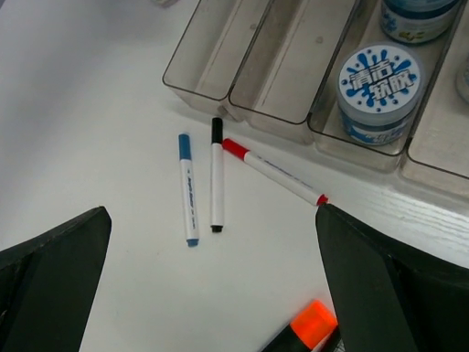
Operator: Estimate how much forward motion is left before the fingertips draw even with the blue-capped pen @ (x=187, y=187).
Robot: That'd be 14.9 cm.
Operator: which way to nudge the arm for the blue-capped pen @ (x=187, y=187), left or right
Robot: Should be left.
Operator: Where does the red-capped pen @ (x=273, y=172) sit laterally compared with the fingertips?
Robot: 5.4 cm to the right, more or less.
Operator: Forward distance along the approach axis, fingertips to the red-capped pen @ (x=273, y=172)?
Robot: Looks like 14.3 cm.
